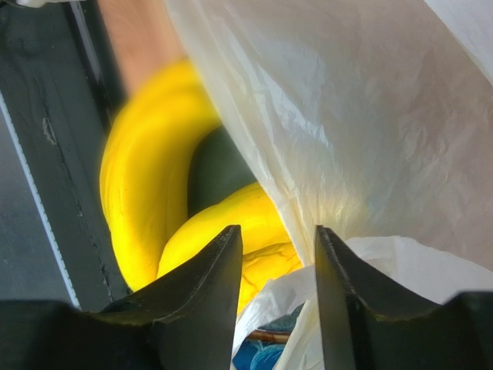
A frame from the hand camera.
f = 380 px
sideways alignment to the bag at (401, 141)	7.1 cm right
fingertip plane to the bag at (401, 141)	7.7 cm
